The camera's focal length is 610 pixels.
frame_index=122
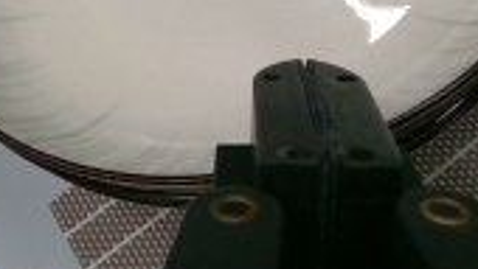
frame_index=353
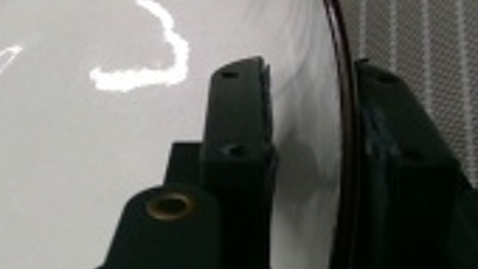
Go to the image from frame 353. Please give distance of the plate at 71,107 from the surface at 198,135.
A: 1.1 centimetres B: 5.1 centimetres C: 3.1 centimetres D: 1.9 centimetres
B: 5.1 centimetres
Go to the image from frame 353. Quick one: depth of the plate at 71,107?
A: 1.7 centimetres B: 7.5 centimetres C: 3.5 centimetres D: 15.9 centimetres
D: 15.9 centimetres
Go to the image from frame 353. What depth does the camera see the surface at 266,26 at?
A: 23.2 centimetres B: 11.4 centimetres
B: 11.4 centimetres
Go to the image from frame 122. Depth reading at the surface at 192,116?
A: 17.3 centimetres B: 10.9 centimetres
A: 17.3 centimetres
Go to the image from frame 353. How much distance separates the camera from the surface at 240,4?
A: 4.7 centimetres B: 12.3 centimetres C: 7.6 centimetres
B: 12.3 centimetres
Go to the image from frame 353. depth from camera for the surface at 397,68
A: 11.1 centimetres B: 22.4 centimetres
B: 22.4 centimetres
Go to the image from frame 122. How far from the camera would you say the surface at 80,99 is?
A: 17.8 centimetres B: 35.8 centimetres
A: 17.8 centimetres
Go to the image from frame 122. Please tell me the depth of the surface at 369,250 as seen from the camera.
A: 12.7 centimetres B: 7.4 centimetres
B: 7.4 centimetres
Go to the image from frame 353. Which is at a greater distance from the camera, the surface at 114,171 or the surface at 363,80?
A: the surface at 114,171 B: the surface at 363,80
A: the surface at 114,171
